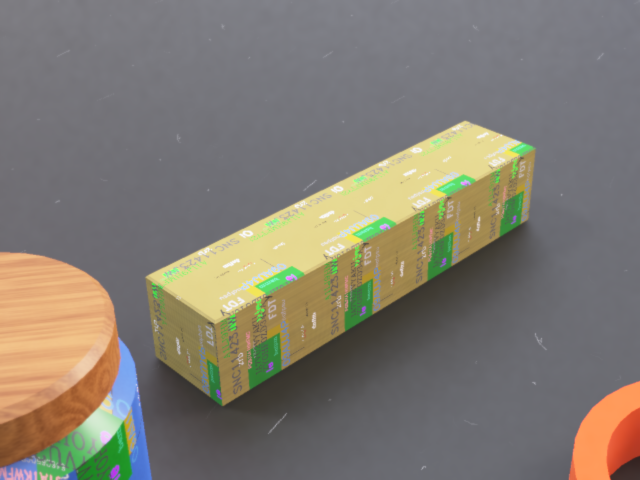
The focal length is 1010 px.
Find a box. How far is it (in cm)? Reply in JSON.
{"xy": [335, 258], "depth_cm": 38.1}
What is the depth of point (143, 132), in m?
0.563
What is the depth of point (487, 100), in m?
0.591
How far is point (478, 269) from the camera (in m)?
0.441
